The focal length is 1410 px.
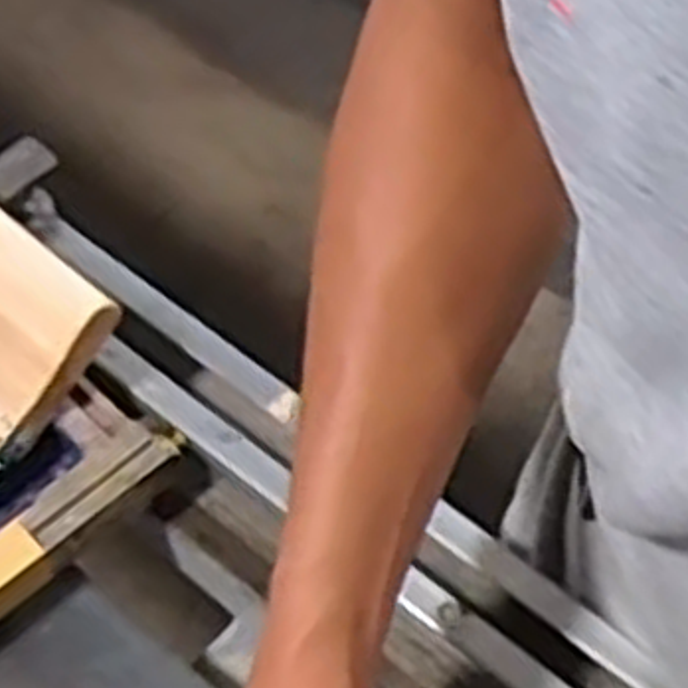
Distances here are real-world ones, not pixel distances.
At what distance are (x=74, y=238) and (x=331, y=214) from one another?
10.53 inches

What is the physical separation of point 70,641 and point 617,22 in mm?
411

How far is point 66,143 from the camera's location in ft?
6.29

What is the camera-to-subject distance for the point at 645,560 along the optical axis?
46.7cm

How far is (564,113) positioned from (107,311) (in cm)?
32.5

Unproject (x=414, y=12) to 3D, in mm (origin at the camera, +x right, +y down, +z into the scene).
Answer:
(23, -108, 459)

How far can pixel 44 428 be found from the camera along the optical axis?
63.6 centimetres

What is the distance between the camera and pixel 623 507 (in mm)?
410

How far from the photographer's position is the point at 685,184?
11.98 inches

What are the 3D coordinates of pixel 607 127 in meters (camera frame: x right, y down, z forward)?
(0.061, -0.050, 0.326)

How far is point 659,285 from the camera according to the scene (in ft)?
1.12

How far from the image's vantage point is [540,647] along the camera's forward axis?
60.9 cm

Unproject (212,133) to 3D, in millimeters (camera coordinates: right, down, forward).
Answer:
(-180, -290, 1950)

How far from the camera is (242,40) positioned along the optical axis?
80.78 inches

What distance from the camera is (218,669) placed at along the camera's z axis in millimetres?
654
